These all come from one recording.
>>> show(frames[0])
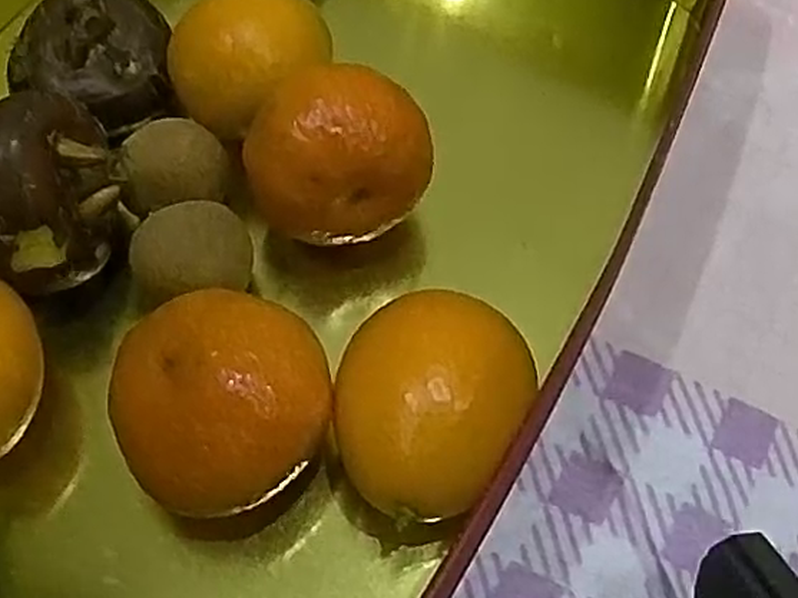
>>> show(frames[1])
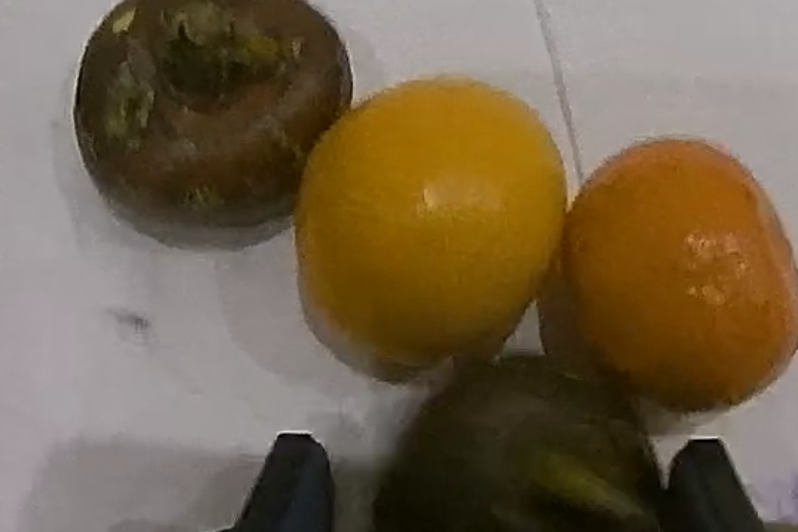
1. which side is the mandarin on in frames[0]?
left
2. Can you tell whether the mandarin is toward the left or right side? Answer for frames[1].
right
